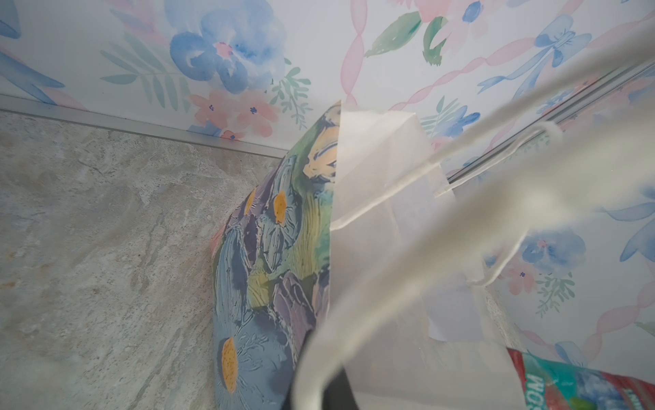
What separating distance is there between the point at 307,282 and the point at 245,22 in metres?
0.335

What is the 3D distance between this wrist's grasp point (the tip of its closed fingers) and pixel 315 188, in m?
0.061

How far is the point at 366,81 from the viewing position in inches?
16.33

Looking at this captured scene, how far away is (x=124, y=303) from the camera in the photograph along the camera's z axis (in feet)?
0.839

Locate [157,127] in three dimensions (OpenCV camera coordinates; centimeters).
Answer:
(-26.4, -12.5, 36.7)

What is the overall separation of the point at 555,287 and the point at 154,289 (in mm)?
925

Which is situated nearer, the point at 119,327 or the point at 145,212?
the point at 119,327

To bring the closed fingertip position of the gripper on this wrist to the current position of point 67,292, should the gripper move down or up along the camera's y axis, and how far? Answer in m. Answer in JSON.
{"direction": "down", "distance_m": 0.028}

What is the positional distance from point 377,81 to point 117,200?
44.0cm

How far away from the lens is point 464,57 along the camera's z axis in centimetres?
42.2

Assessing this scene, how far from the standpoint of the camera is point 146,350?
249 mm

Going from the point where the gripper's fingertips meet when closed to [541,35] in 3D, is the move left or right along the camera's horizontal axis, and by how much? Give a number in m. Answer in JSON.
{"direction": "right", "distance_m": 0.403}

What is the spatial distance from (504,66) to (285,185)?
1.877ft

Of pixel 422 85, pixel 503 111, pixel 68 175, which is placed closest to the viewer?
pixel 68 175

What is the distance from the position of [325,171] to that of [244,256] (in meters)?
0.091

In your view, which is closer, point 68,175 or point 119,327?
point 119,327

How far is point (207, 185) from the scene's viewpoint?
36.3cm

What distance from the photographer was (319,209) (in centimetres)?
9.9

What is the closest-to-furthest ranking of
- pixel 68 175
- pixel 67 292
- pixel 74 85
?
pixel 67 292 < pixel 68 175 < pixel 74 85

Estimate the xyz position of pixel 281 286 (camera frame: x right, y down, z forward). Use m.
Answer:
(-0.020, 0.036, 0.116)

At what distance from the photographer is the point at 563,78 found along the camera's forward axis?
53.5 centimetres

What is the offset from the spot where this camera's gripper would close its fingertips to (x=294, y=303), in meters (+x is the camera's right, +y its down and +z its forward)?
(-0.012, -0.011, 0.011)

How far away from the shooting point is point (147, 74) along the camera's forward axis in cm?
31.7

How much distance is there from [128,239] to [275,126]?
0.948 ft

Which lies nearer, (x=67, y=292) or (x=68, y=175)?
(x=67, y=292)

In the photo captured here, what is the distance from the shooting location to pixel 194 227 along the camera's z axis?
328 mm

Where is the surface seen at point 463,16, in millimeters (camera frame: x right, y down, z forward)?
(221, -284, 358)
